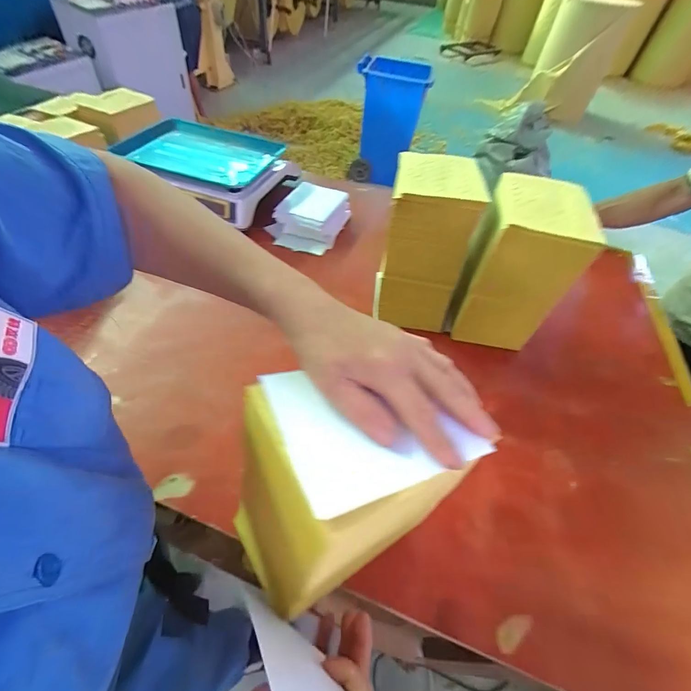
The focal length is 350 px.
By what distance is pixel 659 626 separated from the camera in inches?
14.73

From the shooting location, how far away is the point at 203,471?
1.402ft

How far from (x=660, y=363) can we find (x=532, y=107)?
7.496 feet

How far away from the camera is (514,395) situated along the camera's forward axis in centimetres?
56.0

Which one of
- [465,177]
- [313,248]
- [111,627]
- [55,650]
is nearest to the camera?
[55,650]

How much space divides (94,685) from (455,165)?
700 mm

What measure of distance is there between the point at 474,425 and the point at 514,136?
2.587m

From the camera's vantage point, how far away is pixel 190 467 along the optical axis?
427 mm

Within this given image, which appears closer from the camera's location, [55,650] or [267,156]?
[55,650]

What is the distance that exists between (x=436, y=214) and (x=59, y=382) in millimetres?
458

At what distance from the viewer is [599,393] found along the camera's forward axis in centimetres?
58.5

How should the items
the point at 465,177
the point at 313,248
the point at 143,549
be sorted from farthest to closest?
the point at 313,248
the point at 465,177
the point at 143,549

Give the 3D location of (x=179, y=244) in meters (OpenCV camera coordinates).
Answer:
(-0.140, -0.084, 0.286)

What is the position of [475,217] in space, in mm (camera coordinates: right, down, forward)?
(169, -168, 474)

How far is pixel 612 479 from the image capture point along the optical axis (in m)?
0.479

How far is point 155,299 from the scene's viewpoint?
61.8 centimetres

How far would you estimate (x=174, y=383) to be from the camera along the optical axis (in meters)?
0.512

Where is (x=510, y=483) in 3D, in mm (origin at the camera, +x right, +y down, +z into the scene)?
(211, 178, 458)

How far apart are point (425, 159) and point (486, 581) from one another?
0.582m

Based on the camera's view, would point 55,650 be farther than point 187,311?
No

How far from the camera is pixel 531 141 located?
87.39 inches

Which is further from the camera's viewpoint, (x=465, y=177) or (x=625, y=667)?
(x=465, y=177)

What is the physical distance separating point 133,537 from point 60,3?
248.9cm
